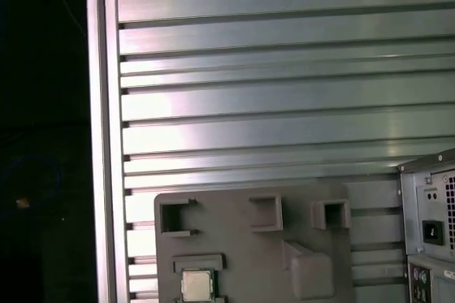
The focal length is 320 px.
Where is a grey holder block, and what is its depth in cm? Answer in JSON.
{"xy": [330, 214], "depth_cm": 35.2}
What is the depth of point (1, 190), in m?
1.224
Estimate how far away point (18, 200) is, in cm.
122.5
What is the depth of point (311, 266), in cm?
22.2
